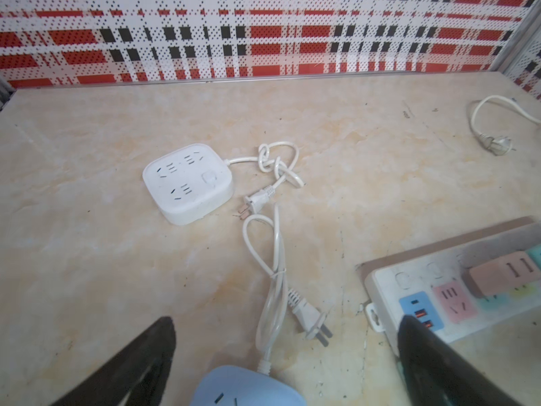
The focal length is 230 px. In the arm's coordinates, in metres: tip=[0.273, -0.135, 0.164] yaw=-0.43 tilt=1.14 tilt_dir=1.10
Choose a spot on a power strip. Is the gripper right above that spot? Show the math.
Power strip: at (420, 288)
Going straight down, the gripper lands at: (272, 366)
Offset right in the image ≈ 0.153 m
Offset up in the image ≈ 0.062 m
Image right, in the arm's axes = (cos(yaw), sin(yaw)) = (cos(-0.43), sin(-0.43)) = (0.909, -0.417)
Image up, in the arm's axes = (-sin(yaw), cos(yaw)) = (0.417, 0.909)
Move = offset right * image right + offset up * image up = 0.153 * (0.909, -0.417) + 0.062 * (0.417, 0.909) = (0.165, -0.007) m
New position = tip + move = (0.273, -0.135) + (0.165, -0.007) = (0.438, -0.142) m
Length of the move = sqrt(0.165^2 + (-0.007)^2) = 0.165 m
Lined up (within 0.02 m)? 0.165 >= 0.02, so no
